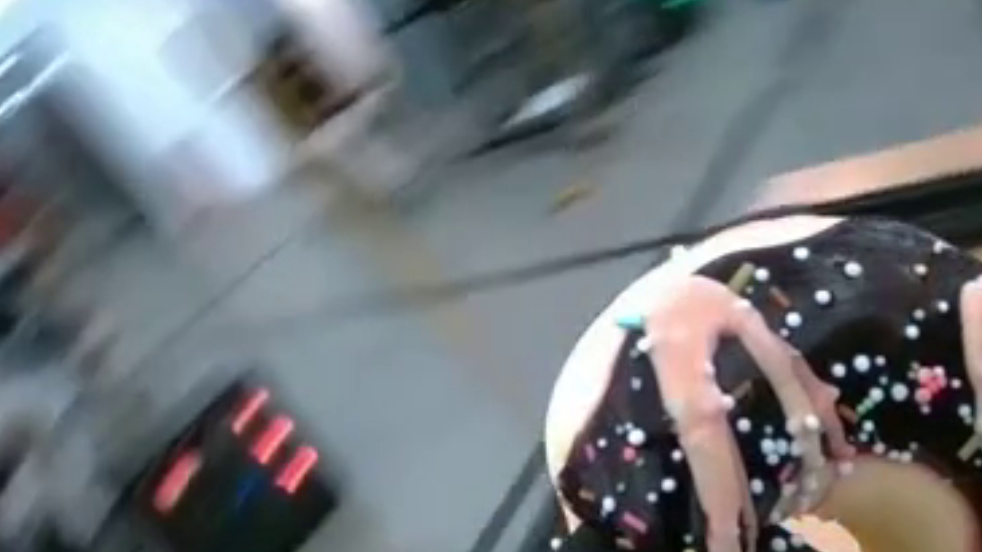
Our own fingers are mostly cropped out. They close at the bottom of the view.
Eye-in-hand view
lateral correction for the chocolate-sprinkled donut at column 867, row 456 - Right.
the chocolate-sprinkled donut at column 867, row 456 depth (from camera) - 4 inches.
